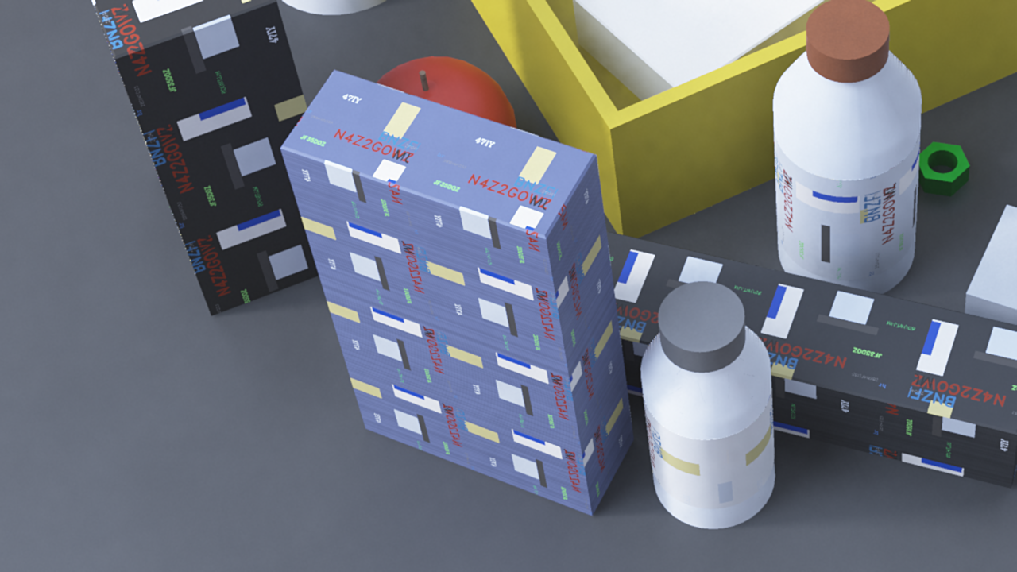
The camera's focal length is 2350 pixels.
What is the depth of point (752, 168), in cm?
96.9
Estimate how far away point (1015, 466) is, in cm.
87.5
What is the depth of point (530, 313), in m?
0.80
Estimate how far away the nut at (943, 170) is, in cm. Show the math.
Physical size ≈ 2.2 cm
Endpoints: (940, 195), (947, 143)
Apparent size = √((947 - 940)² + (195 - 143)²) = 52 px
Distance = focal length · physical size / apparent size = 2350 · 2.2 / 52 = 99.4 cm
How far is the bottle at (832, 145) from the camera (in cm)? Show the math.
Physical size ≈ 5.4 cm
Endpoints: (775, 143), (918, 148)
Apparent size = √((918 - 775)² + (148 - 143)²) = 143 px
Distance = focal length · physical size / apparent size = 2350 · 5.4 / 143 = 88.7 cm
